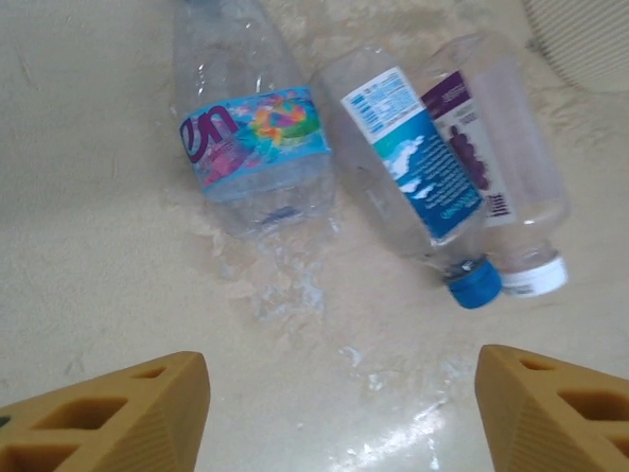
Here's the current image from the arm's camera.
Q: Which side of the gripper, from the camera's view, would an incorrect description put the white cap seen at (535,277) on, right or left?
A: left
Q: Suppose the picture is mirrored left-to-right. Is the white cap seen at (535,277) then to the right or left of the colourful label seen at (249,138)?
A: left
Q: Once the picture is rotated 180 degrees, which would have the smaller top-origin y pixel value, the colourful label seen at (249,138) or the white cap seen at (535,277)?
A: the white cap
